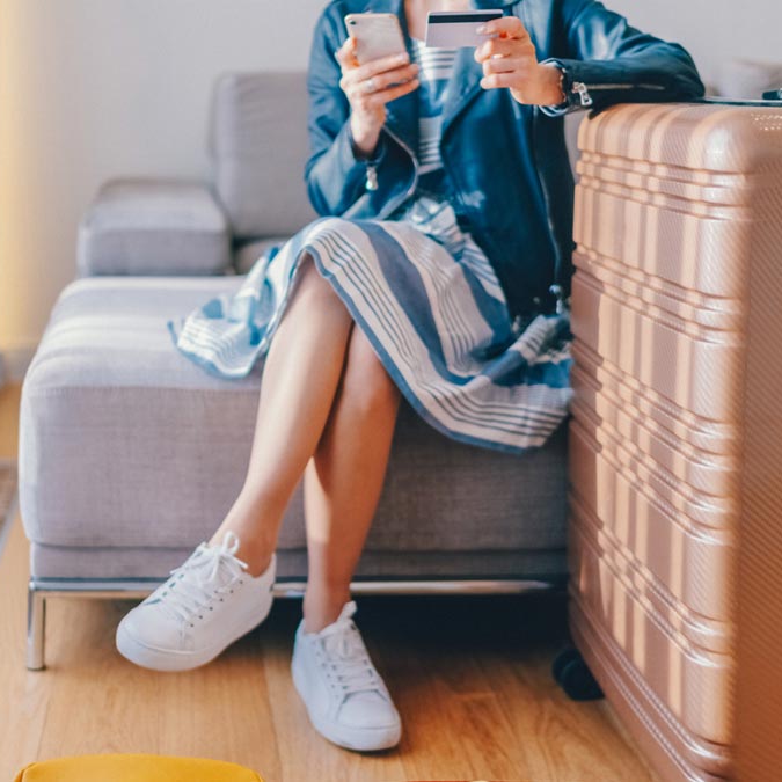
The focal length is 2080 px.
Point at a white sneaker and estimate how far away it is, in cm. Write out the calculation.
Location: (197, 609)
Endpoints: (126, 658), (272, 560)
Size in pixels = sqrt((272 - 126)^2 + (658 - 560)^2) = 176 px
Physical size: about 23.0 cm
Depth = focal length * physical size / size in pixels = 2080 * 23.0 / 176 = 271.8 cm
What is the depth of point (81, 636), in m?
3.108
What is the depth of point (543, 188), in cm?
299.7
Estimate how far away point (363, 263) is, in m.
2.814
